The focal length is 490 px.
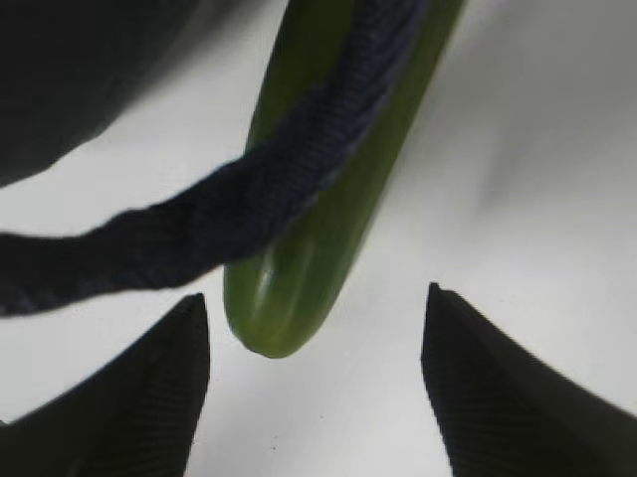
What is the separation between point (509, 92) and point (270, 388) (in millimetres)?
159

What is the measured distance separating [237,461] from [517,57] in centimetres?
21.7

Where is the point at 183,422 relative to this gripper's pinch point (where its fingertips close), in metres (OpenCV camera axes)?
(-0.027, 0.015, -0.022)

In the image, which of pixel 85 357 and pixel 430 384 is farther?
pixel 85 357

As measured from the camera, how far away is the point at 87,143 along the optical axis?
0.212 m

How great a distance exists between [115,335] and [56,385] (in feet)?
0.169

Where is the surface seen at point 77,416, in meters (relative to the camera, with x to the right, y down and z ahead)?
(-0.034, 0.027, 0.069)

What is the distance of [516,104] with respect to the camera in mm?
167

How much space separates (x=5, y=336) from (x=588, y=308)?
269 millimetres

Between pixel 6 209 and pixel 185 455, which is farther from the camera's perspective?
pixel 6 209

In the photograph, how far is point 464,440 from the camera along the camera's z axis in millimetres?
95

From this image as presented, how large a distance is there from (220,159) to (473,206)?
0.329ft

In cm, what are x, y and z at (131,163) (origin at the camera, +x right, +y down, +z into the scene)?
(-8.1, -2.4, 21.0)

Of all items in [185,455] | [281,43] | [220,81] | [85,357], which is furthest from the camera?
[85,357]

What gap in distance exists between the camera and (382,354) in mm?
206

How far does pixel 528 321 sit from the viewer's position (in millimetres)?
187

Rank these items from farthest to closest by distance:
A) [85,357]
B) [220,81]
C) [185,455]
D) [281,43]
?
[85,357] > [220,81] > [281,43] > [185,455]

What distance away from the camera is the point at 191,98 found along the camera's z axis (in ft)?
0.639

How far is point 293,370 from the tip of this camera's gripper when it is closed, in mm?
107

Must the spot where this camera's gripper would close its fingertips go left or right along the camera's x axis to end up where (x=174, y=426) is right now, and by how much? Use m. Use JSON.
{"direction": "left", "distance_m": 0.027}

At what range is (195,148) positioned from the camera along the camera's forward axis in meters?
0.200

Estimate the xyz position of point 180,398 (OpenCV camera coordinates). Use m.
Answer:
(-0.028, 0.035, 0.097)

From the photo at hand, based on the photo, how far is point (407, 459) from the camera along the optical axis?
0.712 feet

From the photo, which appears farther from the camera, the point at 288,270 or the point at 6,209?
the point at 6,209

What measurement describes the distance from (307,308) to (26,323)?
0.535ft

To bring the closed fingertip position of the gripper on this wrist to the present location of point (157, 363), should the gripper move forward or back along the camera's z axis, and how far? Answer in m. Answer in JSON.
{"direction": "back", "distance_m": 0.037}

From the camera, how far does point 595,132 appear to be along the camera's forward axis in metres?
0.164
